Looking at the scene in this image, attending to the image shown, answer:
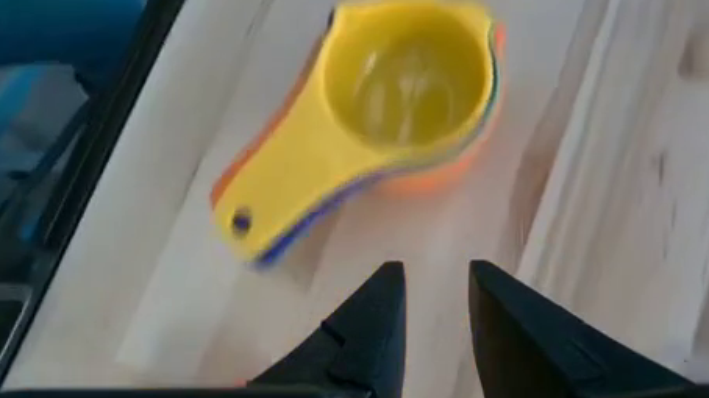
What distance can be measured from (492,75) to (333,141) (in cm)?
7.0

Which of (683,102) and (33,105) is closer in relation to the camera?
(683,102)

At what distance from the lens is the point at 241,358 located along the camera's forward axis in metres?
0.260

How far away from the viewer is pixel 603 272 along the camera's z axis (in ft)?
0.783

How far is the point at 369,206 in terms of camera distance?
26.3 cm

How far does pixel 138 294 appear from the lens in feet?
0.899

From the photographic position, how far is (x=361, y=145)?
0.665 ft

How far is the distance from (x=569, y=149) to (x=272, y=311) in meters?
0.173

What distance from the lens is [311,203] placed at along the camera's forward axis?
20.7 centimetres

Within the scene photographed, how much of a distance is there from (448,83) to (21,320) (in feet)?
0.808

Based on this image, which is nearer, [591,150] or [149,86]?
[591,150]

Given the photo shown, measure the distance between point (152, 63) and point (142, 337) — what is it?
0.498 feet

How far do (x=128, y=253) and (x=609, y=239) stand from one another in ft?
0.817

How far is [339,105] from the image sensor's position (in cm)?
21.5

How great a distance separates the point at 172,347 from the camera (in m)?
0.266

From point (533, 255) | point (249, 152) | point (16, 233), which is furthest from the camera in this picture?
point (16, 233)

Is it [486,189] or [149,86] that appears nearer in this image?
[486,189]

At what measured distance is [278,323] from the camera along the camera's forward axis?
26.0cm

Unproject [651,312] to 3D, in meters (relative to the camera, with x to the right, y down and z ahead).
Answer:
(0.143, 0.055, 0.232)

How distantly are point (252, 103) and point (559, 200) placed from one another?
0.563 feet

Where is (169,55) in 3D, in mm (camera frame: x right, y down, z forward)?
(-105, -82, 296)

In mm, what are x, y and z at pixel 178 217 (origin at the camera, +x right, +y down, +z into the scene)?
(-93, 10, 278)

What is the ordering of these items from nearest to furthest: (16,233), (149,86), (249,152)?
(249,152) < (16,233) < (149,86)
